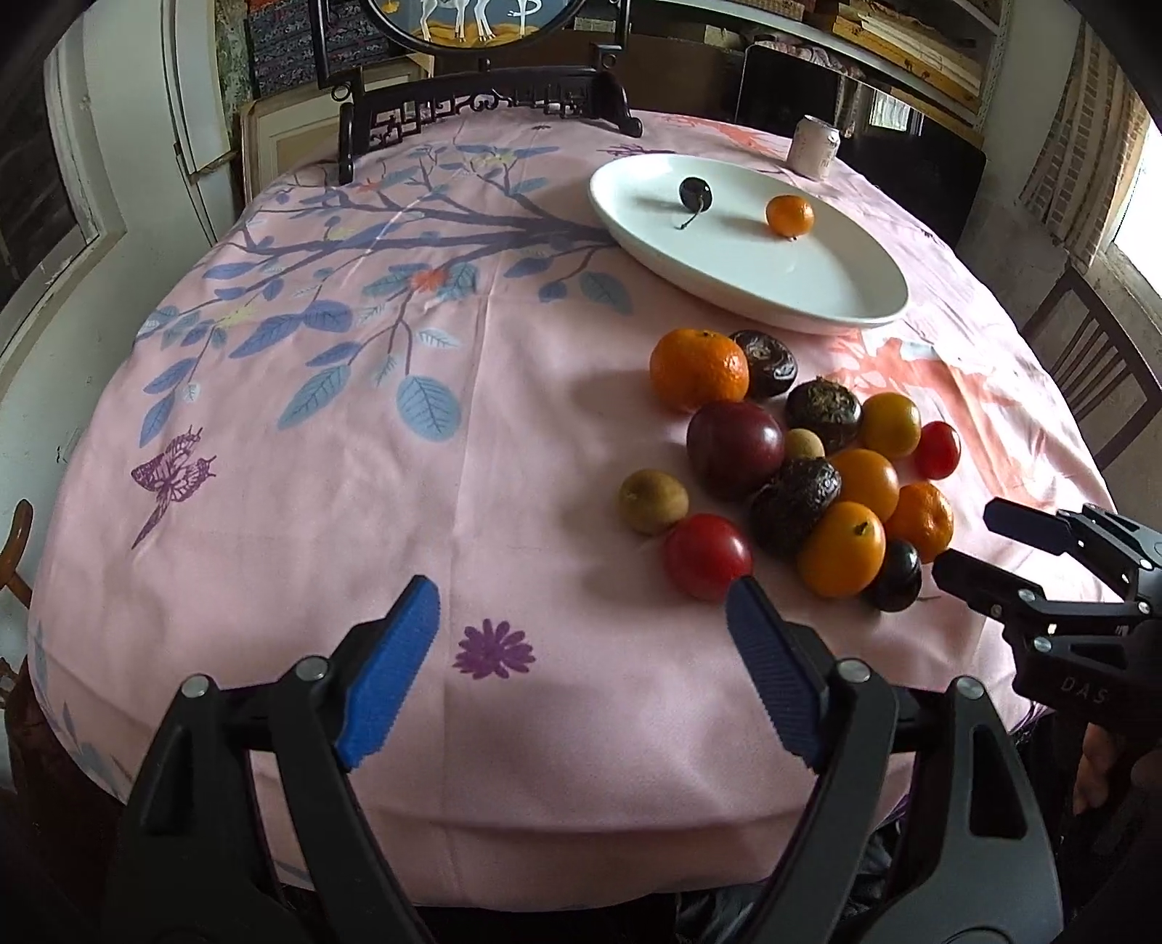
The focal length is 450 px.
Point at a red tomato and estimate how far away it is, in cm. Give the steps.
Location: (704, 552)
Endpoints: (676, 586), (735, 527)
Span in the image = √((735 - 676)² + (586 - 527)²) = 83 px
Actual span ≈ 2.8 cm
Distance = focal length · actual span / span in the image = 450 · 2.8 / 83 = 15.2 cm
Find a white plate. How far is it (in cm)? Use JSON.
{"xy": [833, 279], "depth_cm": 28.7}
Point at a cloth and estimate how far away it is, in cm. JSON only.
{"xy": [397, 378], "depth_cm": 20.2}
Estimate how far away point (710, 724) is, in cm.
12.3
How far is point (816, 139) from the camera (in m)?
0.418
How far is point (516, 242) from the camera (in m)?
0.281
